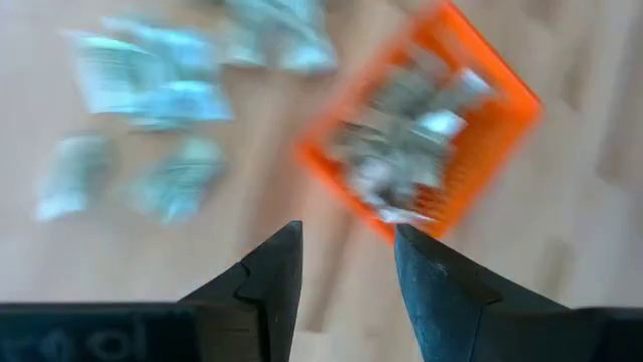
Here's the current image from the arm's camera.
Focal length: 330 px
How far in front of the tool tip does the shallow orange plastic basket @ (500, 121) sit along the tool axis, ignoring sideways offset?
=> roughly 15.9 centimetres
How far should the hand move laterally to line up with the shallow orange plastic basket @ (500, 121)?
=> right: 12.8 centimetres
